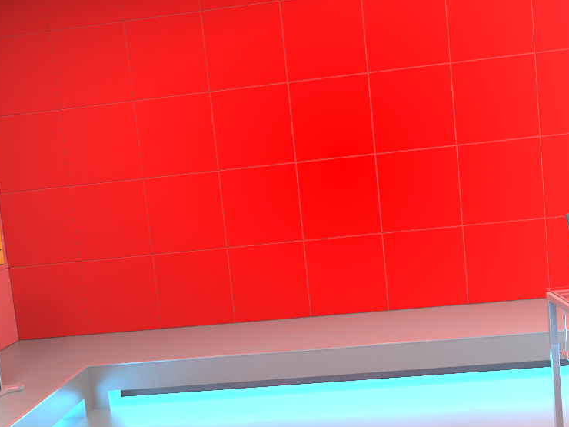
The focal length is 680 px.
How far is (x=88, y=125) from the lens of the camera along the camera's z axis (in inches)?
175

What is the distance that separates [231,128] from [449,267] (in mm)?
1633

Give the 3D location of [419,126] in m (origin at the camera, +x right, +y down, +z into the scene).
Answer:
(0.83, -0.54, 4.26)

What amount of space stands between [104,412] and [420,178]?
2.33 meters

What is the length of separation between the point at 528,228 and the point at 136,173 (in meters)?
2.50

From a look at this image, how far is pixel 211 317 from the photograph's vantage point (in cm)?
445

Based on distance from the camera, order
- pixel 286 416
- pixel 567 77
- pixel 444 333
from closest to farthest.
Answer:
pixel 286 416 → pixel 444 333 → pixel 567 77

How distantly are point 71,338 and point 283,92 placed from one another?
2.12 metres

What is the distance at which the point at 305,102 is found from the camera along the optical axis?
4.31m

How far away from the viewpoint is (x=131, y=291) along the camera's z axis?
449 cm

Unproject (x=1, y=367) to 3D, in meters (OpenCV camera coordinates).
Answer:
(-1.63, 0.89, 3.88)

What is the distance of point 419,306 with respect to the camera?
4.34 meters

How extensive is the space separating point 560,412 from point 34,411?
2230 mm

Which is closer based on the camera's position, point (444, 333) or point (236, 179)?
point (444, 333)

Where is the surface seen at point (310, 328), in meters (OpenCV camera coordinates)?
(0.15, 0.69, 4.07)

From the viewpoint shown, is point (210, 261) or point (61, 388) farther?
point (210, 261)

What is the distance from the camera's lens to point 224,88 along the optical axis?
4346 millimetres

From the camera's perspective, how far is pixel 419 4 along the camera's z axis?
4.21m

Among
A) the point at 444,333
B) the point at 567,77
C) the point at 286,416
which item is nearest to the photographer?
the point at 286,416

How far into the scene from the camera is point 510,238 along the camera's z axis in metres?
4.26

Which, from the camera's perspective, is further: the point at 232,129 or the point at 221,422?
the point at 232,129

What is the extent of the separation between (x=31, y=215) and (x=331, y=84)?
2145 mm

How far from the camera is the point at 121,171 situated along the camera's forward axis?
175 inches
